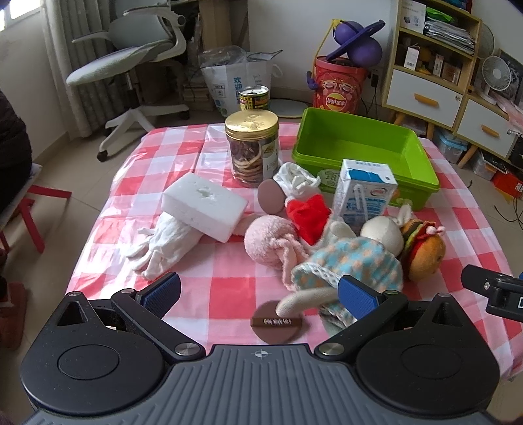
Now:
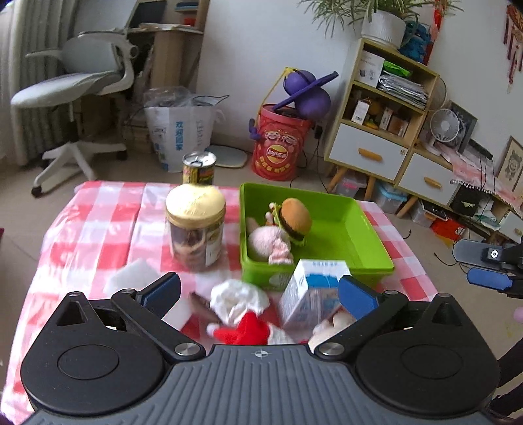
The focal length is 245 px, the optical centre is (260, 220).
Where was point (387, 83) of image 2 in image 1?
[433, 28]
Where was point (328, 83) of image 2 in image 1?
[378, 32]
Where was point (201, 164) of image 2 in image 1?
[255, 94]
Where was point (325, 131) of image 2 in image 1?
[381, 79]
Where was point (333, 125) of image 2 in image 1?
[387, 71]
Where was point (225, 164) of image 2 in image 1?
[286, 115]
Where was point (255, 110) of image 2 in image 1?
[311, 63]
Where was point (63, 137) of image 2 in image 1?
[124, 107]
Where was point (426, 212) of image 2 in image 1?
[486, 163]
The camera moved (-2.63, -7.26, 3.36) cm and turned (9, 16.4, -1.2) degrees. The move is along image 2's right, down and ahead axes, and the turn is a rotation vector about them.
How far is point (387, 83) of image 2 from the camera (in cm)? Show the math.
Match in image 1: (433, 28)
Lens distortion: too large to triangulate
Depth ≈ 81.6 cm
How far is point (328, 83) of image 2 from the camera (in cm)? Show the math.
Match in image 1: (378, 32)
Lens distortion: too large to triangulate
Depth ≈ 107.7 cm
